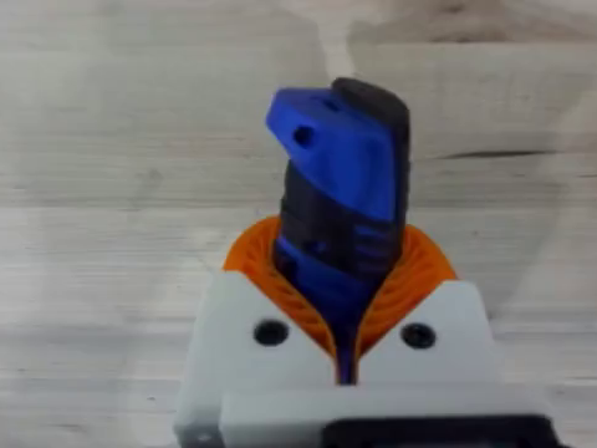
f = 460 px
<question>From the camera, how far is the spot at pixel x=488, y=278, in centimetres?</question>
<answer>28.9 centimetres</answer>
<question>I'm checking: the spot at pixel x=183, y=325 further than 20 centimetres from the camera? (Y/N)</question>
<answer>Y</answer>
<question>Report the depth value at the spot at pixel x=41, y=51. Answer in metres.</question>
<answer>0.246 metres</answer>
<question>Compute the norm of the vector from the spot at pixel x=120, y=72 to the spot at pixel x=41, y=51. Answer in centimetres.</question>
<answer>4.1 centimetres</answer>
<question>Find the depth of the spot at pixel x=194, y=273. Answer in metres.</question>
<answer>0.307 metres</answer>
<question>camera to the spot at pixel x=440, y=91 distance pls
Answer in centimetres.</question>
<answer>23.6 centimetres</answer>
